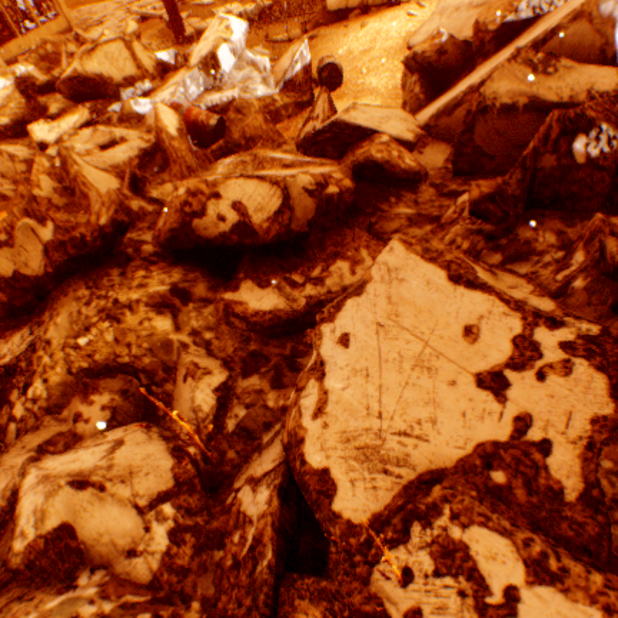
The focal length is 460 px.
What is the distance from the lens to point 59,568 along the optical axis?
8.50 feet

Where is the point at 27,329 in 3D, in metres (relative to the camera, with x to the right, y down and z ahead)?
(-2.55, 0.21, 4.14)

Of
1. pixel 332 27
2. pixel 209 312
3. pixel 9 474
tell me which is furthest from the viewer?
pixel 332 27

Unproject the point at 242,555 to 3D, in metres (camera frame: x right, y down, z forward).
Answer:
(-0.37, 1.39, 2.45)

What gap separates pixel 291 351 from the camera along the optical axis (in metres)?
3.95

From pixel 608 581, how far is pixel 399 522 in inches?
36.4

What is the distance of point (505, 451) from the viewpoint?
237cm

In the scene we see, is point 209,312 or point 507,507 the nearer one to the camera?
point 507,507

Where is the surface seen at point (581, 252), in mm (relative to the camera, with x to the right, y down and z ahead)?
(1700, -338, 2902)

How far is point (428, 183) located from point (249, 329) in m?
2.95

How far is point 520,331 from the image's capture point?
264 centimetres

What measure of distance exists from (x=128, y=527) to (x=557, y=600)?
2.32 metres

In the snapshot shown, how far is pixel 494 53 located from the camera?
7.00 meters

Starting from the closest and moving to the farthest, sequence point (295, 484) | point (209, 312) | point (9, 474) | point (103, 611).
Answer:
point (103, 611) → point (295, 484) → point (9, 474) → point (209, 312)

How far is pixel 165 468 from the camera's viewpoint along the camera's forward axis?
2964mm

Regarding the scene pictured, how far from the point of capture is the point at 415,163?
552 cm

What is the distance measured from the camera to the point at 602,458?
2220 mm

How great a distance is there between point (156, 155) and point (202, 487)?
5869mm

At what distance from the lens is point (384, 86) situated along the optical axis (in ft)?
33.0

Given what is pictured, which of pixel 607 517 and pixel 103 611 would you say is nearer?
pixel 607 517

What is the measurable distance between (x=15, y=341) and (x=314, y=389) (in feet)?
9.61

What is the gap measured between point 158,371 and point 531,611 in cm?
305

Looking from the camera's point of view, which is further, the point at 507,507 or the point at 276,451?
the point at 276,451
